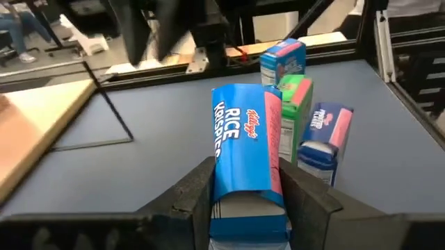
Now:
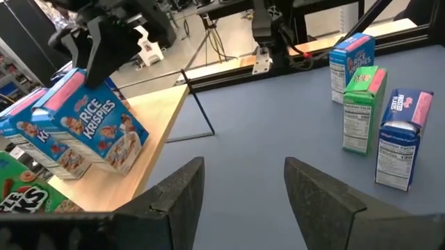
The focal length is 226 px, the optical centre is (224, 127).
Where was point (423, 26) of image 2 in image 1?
[351, 41]
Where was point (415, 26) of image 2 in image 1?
[345, 39]
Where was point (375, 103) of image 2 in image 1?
[299, 115]
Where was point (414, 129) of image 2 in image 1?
[331, 152]
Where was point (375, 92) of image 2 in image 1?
[298, 104]
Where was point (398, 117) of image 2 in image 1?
[317, 136]
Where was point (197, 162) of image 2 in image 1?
on the gripper
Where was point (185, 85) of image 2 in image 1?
[89, 83]
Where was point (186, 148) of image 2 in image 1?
[96, 157]
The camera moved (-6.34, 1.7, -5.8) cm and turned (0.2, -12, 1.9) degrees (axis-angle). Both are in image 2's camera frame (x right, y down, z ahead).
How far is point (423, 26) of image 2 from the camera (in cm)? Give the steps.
Match in image 1: (351, 41)
Lens distortion: small
Corrected for the turn = (351, 41) rotated by (-0.2, 12, -1.9) degrees = (419, 23)
Shift in x = 419 - 423 = -4 px, too small to triangulate
Depth by eye ≈ 55.1 cm
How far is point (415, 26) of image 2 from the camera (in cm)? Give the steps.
Match in image 1: (345, 39)
Lens distortion: small
Corrected for the turn = (345, 39) rotated by (-0.2, 12, -1.9) degrees = (411, 21)
Shift in y = 21 - 26 = -5 px, too small to triangulate
Depth by eye ≈ 58.1 cm
